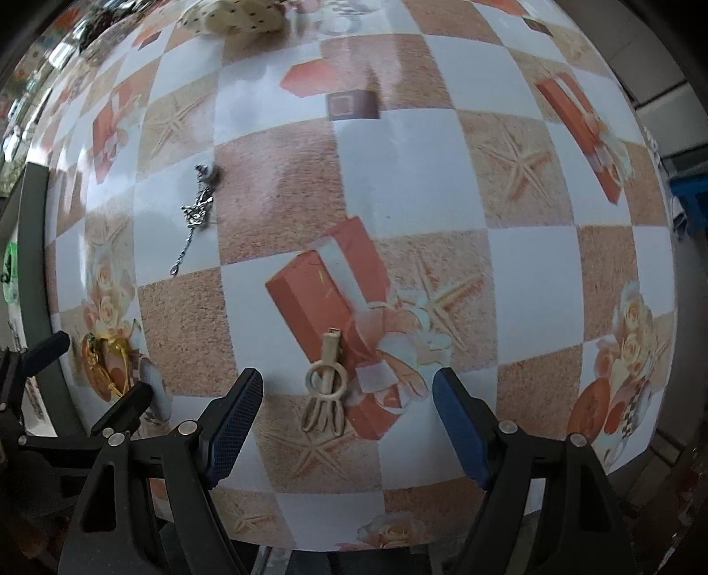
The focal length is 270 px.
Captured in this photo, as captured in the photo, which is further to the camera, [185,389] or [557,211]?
[185,389]

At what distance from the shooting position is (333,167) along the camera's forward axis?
0.114m

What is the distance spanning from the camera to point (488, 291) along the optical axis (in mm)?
115

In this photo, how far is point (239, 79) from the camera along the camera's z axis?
112 mm

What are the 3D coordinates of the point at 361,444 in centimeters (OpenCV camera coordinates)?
(0.7, 7.2, 12.5)

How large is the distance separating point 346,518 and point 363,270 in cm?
14.8

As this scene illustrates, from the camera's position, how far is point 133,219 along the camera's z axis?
0.123 metres

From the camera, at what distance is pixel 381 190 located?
114 millimetres

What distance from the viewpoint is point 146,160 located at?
11.9 centimetres

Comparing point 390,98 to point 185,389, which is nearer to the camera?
point 390,98

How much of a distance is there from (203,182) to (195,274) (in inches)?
1.91

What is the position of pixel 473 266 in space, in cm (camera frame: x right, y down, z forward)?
(5.8, -1.7, 11.4)

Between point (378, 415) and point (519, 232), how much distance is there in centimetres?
11.3

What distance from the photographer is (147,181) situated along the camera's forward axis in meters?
0.120

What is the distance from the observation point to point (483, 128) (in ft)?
0.351

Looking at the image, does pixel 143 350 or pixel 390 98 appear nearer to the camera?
pixel 390 98

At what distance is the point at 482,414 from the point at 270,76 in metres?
0.188
